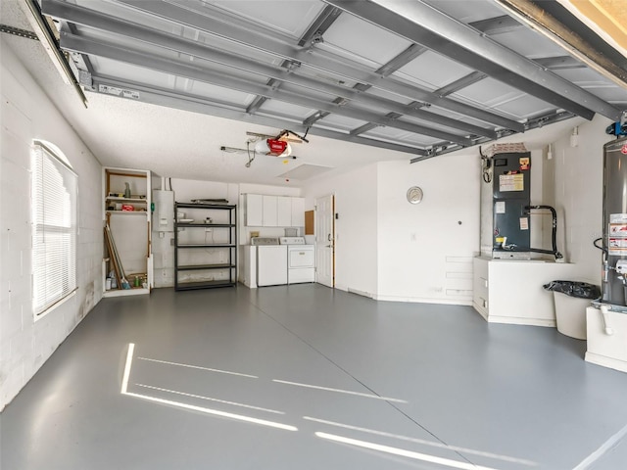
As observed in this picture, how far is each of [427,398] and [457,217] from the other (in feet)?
10.5

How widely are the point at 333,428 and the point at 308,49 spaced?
2.30m

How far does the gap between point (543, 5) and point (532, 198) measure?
3.42 meters

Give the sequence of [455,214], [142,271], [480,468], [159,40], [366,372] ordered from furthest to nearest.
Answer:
[142,271] → [455,214] → [366,372] → [159,40] → [480,468]

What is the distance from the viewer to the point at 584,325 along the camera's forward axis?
3002mm

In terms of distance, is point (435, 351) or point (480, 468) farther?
point (435, 351)

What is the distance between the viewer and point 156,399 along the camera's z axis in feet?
6.29

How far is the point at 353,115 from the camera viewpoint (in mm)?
2617

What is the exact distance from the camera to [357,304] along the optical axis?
4559 millimetres

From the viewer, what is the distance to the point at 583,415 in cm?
175

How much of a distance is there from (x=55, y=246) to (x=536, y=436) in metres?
4.08

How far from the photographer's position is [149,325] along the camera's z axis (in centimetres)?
349

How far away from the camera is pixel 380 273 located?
4.79 m

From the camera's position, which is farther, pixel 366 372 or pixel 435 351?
pixel 435 351

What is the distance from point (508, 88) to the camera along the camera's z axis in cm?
232

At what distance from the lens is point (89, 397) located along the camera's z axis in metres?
1.95

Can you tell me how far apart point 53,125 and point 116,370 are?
2.37 metres

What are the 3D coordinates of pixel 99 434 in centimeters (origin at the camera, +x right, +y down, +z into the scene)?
(-121, 113, 158)

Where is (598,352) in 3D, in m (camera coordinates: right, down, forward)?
(2.53, 1.04, 2.48)

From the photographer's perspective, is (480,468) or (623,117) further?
(623,117)

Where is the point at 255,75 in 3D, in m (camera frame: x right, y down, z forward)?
(-0.45, -1.23, 2.15)

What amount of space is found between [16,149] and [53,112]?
0.96 m

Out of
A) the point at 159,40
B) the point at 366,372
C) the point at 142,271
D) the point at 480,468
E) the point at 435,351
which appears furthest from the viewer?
the point at 142,271
